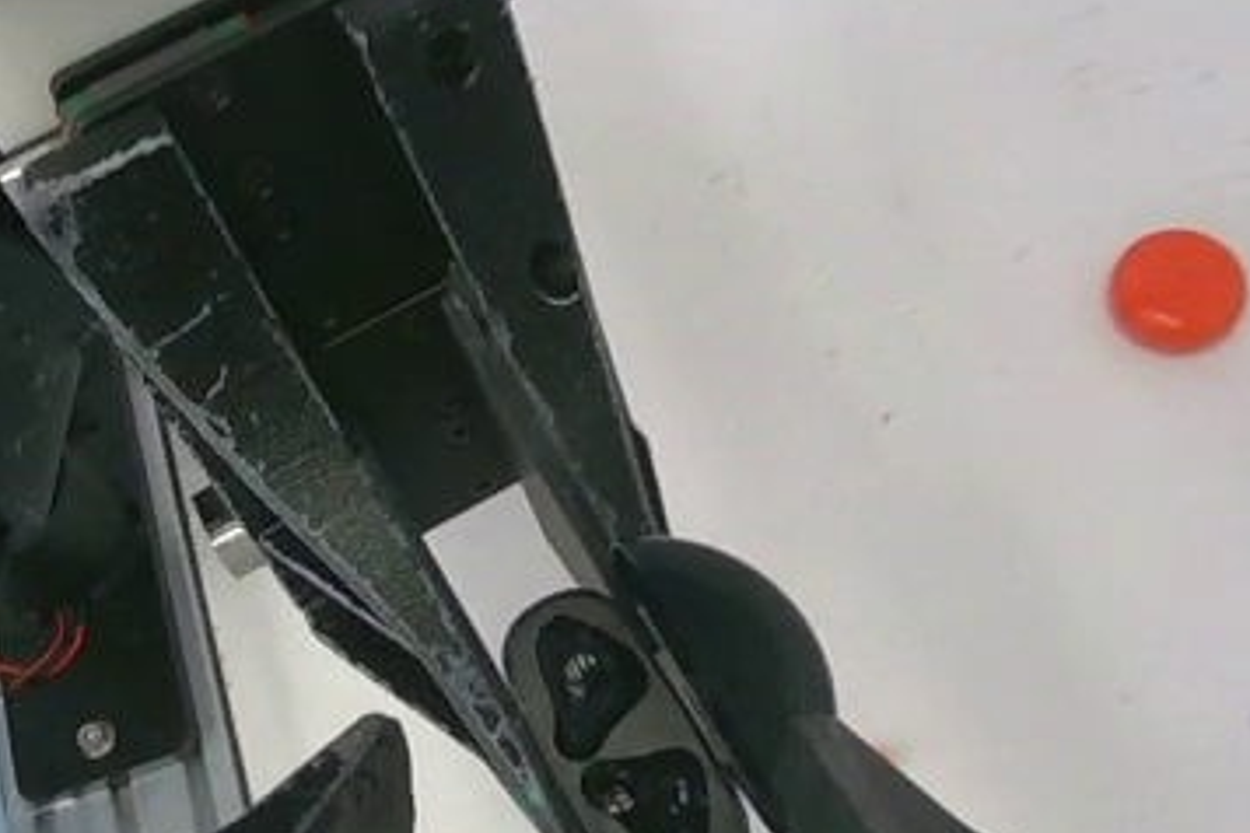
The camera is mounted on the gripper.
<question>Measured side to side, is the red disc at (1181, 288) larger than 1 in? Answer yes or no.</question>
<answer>yes</answer>
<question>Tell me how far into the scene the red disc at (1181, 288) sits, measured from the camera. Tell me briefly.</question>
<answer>That's 19.9 in.</answer>
